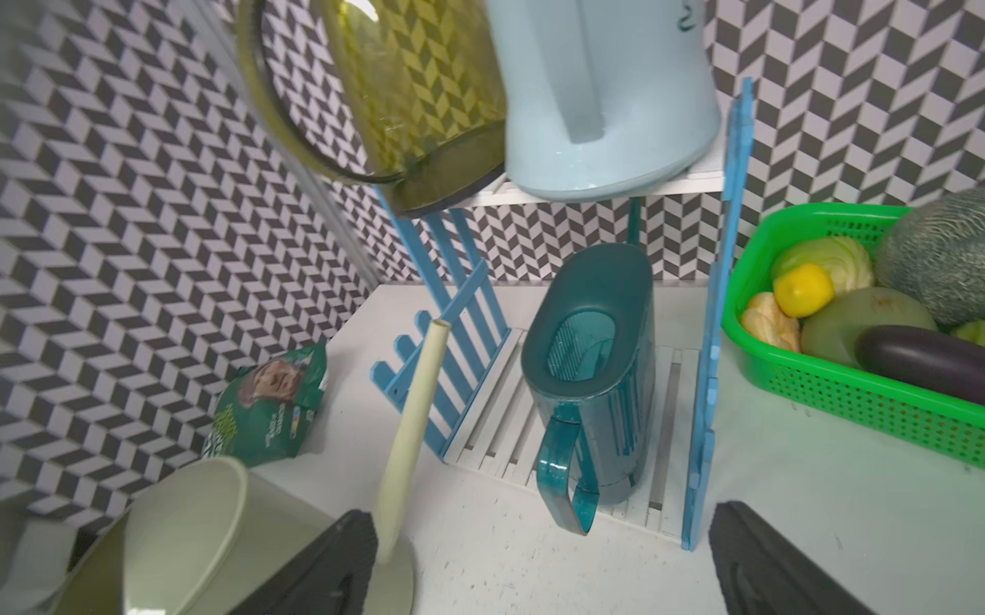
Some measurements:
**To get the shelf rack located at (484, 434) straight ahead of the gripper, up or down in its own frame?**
It's down.

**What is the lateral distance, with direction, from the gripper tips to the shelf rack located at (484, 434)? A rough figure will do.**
0.04 m left or so.

